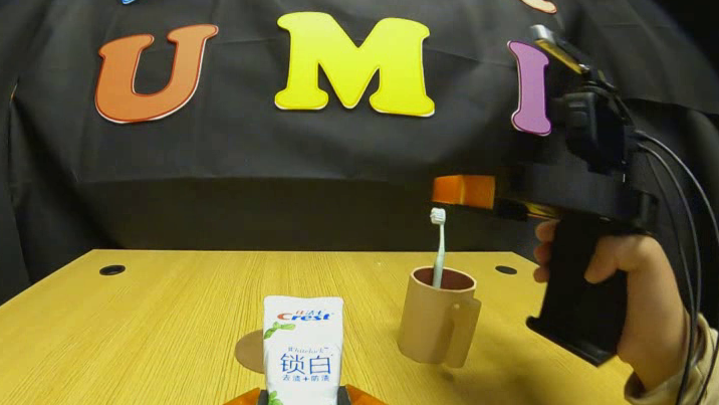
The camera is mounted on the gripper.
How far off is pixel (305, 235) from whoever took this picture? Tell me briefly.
Judging by eye, pixel (305, 235) is 65.2 cm from the camera.
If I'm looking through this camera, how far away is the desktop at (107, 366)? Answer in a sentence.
The distance between the lens and the desktop at (107, 366) is 19.7 cm.
